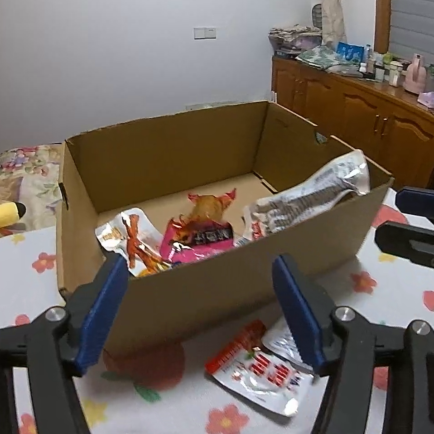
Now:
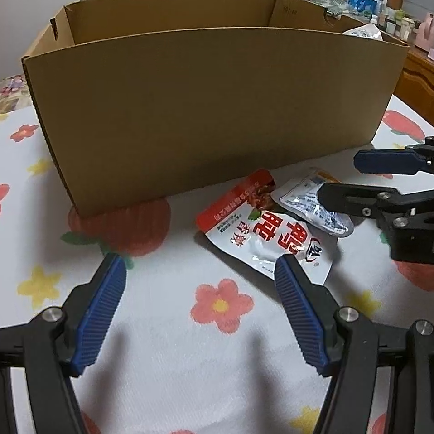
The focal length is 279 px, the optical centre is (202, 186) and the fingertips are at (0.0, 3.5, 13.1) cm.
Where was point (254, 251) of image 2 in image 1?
[249, 384]
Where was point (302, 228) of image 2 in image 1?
[285, 367]
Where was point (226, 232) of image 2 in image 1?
[228, 371]
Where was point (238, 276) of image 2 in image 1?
[238, 401]
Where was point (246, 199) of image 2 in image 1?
[242, 346]
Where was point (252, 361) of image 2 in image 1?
out of view
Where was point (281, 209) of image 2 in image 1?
[270, 352]
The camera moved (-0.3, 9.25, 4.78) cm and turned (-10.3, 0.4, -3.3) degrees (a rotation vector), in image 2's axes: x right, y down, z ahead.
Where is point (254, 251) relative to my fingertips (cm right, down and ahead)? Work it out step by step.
Match in image 1: (249, 384)
Lens distortion: too large to triangulate
Depth by eye ≈ 17.1 cm
Right of the camera ≈ 3.3 cm
Down from the camera ≈ 4.1 cm
From the fingertips = (right, down, depth) - fingertips = (3.3, 4.1, 17.1) - (0.0, 3.5, 13.1) = (3.3, 0.6, 4.0) cm
Between the fingers? no
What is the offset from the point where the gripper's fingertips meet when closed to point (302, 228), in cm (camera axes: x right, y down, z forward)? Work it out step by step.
Match in image 1: (285, 367)
Lens distortion: too large to triangulate
Depth by eye ≈ 16.9 cm
Right of the camera ≈ 6.4 cm
Down from the camera ≈ 2.7 cm
From the fingertips = (right, down, depth) - fingertips = (6.4, 2.7, 16.9) - (0.0, 3.5, 13.1) = (6.4, -0.8, 3.8) cm
Between the fingers? no
